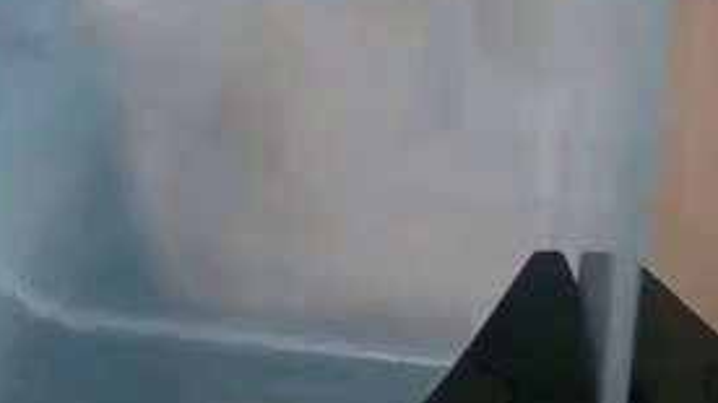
The depth of the spot at <79, 289> minus the depth of the spot at <355, 237> comes out to 0.037 metres.
Of the spot at <604, 16> and the spot at <217, 180>, the one sitting further away is the spot at <217, 180>.
The distance between the lens and the spot at <394, 172> is 0.225 metres.
In the real scene, the spot at <394, 172> and the spot at <355, 237> are separated by 0.024 metres, point to point.
In this photo, of the spot at <396, 37> and the spot at <373, 339>, the one closer to the camera is the spot at <396, 37>.
The direct distance between the spot at <79, 289> and the spot at <604, 16> works out to 0.179 metres.
